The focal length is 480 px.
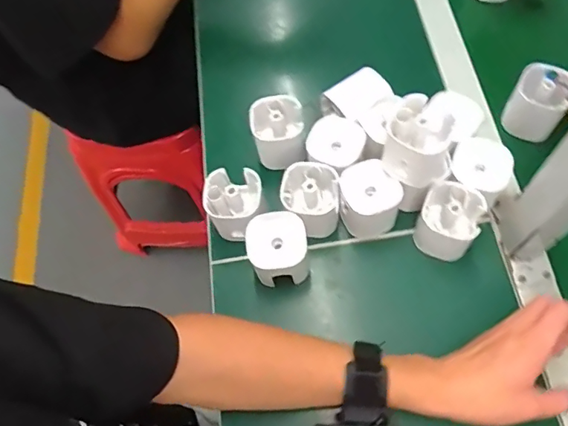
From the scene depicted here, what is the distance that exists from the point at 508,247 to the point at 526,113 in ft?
0.498

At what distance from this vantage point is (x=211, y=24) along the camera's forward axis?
25.61 inches

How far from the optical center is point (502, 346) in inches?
15.27

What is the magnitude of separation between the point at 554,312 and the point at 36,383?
377mm

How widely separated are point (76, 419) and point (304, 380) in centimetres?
17.4

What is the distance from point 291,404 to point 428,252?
202 millimetres

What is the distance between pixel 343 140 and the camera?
0.492 metres

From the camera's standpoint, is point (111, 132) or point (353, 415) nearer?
point (353, 415)

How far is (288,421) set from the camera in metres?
0.426

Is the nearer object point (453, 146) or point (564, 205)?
point (564, 205)

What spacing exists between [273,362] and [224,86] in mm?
446

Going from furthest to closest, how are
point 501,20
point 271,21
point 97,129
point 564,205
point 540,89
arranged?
point 97,129
point 501,20
point 271,21
point 540,89
point 564,205

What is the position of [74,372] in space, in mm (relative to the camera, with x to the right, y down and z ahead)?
(-125, 96, 298)

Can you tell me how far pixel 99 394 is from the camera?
0.313 m

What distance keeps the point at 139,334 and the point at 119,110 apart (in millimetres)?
523

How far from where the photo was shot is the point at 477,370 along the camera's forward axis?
0.382m

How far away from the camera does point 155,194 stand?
4.575 ft

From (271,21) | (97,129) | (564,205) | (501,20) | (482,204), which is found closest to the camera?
(564,205)

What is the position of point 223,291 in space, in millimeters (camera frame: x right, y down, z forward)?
(-62, 83, 510)

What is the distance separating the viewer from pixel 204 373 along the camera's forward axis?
15.05 inches

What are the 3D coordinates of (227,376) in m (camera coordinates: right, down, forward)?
(-0.044, 0.129, 0.386)

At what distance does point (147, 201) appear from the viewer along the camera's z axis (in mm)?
1412

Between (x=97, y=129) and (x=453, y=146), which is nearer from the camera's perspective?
(x=453, y=146)
